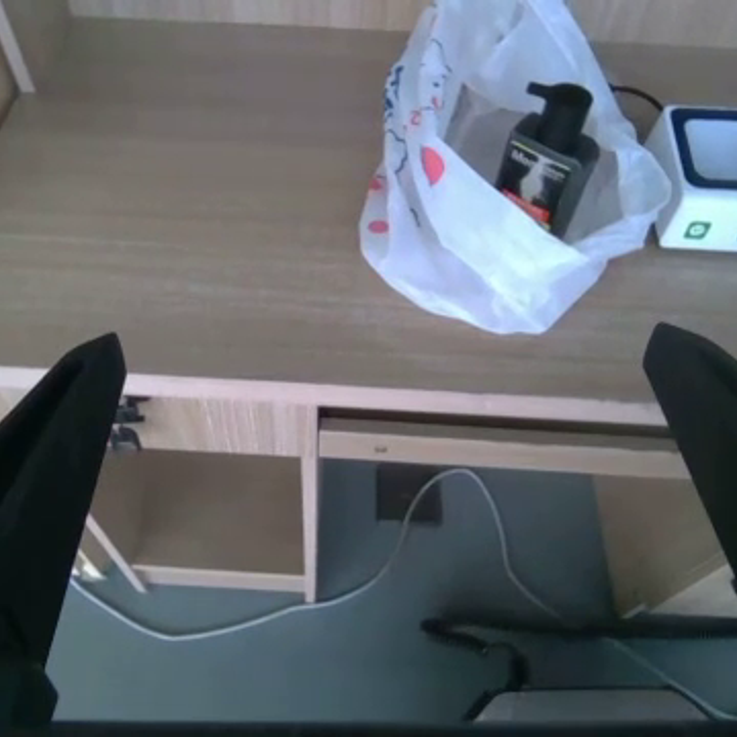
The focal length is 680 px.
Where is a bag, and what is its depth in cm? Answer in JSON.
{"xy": [486, 226], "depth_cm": 44.9}
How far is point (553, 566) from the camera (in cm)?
110.4
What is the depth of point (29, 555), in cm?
9.1
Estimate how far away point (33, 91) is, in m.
0.658
